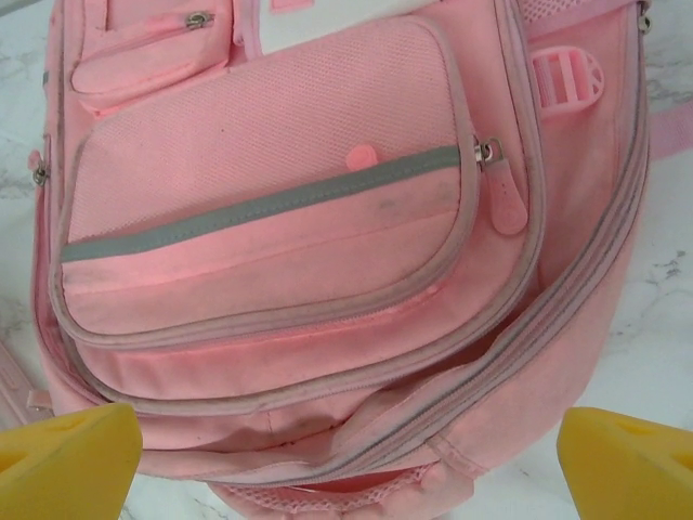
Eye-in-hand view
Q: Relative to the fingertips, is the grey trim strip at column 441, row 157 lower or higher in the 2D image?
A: Higher
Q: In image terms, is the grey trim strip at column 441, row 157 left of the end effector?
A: No
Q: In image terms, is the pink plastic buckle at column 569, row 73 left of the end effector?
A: No
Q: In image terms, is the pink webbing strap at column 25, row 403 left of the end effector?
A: Yes
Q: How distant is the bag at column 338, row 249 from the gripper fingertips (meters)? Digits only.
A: 0.09
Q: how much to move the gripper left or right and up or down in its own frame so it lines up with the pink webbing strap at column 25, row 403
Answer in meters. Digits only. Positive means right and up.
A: -0.26, -0.18
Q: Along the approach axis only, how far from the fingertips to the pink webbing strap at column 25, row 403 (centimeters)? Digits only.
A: 19
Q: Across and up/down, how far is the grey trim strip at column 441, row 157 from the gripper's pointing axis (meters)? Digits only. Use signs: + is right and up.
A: 0.04, 0.04
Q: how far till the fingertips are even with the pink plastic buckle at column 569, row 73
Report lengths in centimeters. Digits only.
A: 14
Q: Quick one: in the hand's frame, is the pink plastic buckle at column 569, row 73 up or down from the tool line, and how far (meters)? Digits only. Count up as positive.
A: 0.07
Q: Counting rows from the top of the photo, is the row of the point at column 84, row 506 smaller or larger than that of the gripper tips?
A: Larger
